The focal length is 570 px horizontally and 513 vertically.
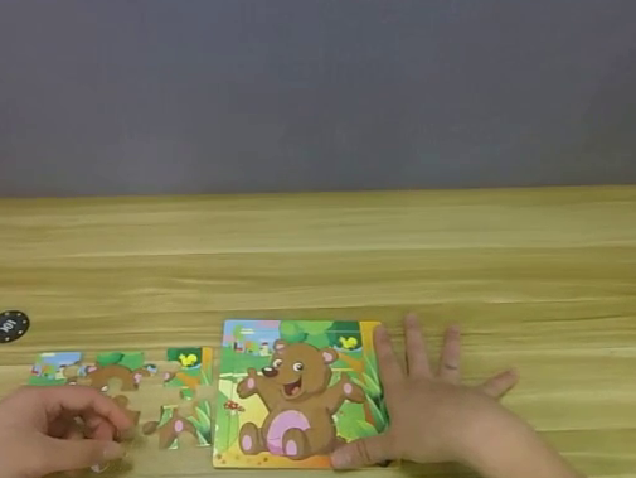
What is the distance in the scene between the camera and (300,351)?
20.02 inches

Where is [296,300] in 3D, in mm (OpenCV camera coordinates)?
(-21, 66, 549)

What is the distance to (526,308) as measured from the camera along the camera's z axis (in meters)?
0.562

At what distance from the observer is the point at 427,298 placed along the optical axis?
56.3 cm

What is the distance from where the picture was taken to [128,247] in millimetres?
598

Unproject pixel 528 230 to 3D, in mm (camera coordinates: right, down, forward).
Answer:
(233, -10, 647)

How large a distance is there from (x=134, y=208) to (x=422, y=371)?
387mm

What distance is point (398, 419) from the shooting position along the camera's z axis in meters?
0.418

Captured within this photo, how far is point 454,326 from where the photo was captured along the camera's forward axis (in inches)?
21.11

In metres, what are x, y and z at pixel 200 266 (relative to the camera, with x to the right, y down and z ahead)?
(-0.122, 0.032, 0.579)

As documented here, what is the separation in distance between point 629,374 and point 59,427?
1.579ft

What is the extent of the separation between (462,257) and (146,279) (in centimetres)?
32.9

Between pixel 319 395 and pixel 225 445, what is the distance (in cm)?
9.1

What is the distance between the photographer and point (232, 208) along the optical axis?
65.7 cm

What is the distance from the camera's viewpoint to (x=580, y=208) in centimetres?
67.5

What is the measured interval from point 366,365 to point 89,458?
0.240 metres

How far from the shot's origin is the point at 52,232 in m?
0.613

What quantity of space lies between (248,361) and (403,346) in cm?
13.9
